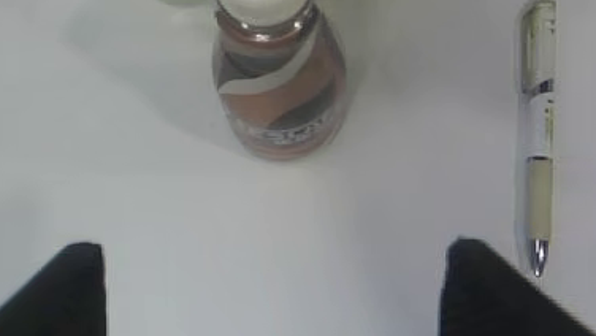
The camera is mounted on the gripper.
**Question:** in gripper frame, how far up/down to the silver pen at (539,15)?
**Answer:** Down: 3.4 centimeters.

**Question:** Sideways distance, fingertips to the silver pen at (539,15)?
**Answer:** Right: 13.9 centimeters.

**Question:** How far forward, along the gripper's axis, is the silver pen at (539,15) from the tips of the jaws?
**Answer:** 28.5 centimeters.

